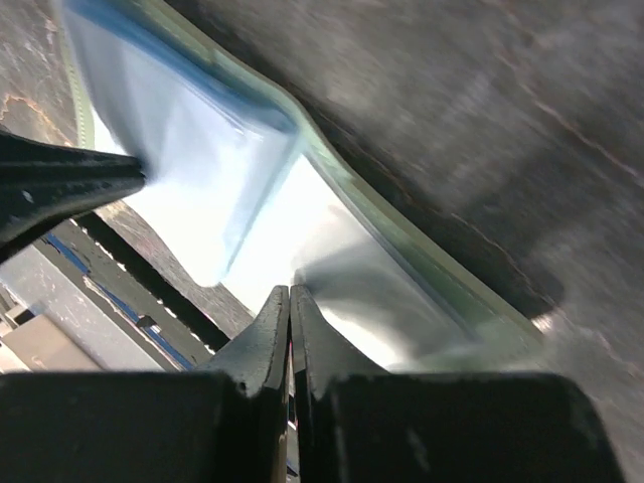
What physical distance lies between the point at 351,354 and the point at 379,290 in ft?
0.139

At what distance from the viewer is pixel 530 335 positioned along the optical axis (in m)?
0.106

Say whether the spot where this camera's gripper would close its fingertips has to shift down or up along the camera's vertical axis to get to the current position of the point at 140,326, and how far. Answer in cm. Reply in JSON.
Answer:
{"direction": "down", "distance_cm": 4.3}

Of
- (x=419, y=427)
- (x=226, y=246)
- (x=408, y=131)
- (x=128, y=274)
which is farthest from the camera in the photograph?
(x=128, y=274)

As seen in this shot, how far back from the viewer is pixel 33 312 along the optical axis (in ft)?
2.138

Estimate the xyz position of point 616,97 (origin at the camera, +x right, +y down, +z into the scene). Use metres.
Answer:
(0.045, -0.022, 0.069)

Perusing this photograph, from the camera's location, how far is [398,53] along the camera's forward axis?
8.3 centimetres

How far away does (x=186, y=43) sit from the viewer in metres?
0.107

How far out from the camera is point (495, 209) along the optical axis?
9.2cm

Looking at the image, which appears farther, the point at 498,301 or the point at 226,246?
the point at 226,246

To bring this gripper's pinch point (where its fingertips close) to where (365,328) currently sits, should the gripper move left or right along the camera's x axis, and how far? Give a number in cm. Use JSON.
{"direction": "right", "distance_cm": 2.4}

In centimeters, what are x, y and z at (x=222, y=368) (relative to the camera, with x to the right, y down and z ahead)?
(-1.8, 2.3, 7.8)

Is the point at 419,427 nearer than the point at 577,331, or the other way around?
the point at 419,427

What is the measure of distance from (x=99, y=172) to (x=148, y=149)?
17 millimetres

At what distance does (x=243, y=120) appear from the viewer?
0.106 m

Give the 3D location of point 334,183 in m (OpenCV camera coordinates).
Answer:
(0.003, -0.015, 0.110)

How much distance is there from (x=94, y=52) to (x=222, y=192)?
53 mm

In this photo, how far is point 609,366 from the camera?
0.101 metres

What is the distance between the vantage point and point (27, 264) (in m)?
0.424

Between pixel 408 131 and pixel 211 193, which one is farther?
pixel 211 193

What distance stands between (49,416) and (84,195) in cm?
10.9

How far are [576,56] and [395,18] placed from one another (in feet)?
0.099

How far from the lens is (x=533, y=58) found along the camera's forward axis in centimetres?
7.1

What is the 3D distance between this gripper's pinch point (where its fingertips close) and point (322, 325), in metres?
0.046

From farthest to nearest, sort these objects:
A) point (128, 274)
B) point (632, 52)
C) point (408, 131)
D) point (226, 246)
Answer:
point (128, 274)
point (226, 246)
point (408, 131)
point (632, 52)

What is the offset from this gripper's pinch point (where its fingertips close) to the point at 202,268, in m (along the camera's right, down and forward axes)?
(-0.039, -0.007, 0.026)

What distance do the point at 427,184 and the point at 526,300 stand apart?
3.6 centimetres
